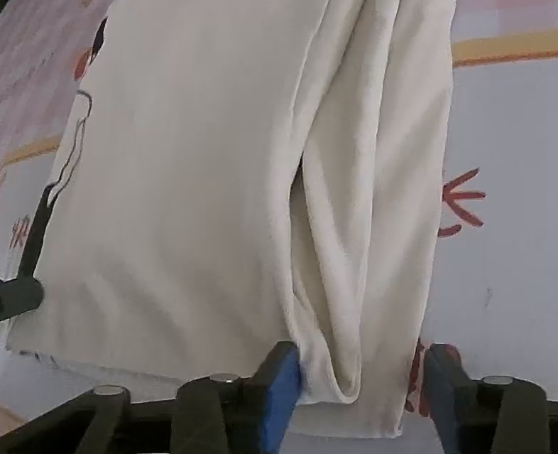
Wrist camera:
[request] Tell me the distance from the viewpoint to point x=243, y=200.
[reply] 201 mm
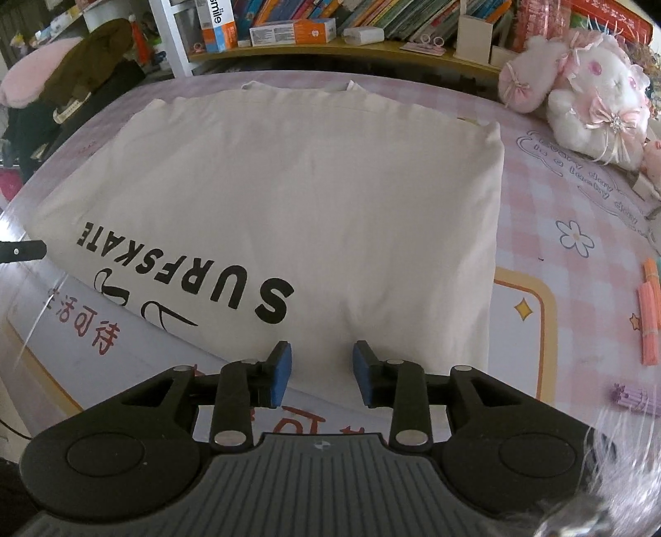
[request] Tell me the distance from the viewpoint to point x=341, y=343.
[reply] 160 mm
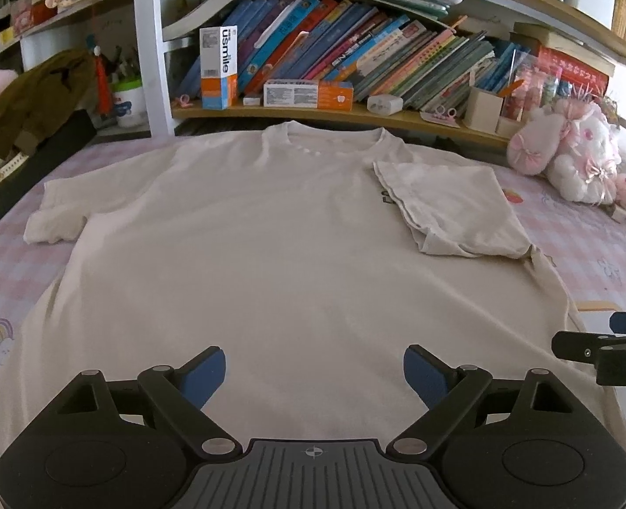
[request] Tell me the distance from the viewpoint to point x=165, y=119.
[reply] 494 mm
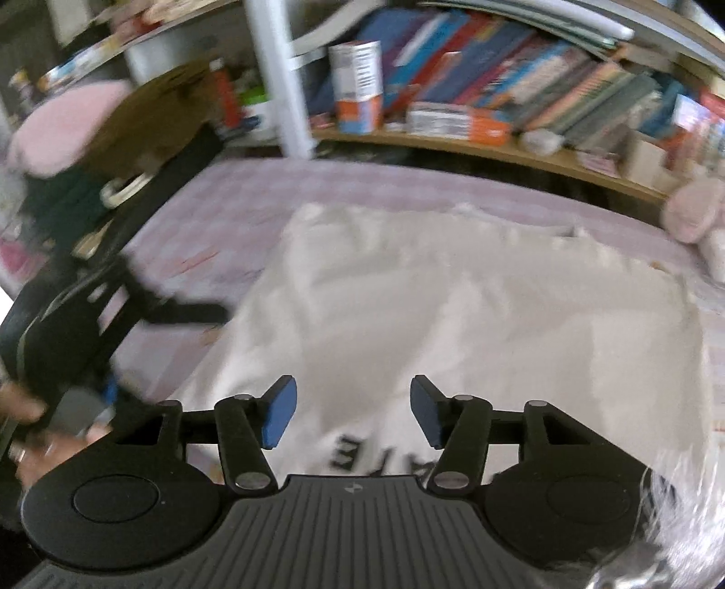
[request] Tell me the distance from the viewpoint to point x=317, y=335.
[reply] 305 mm
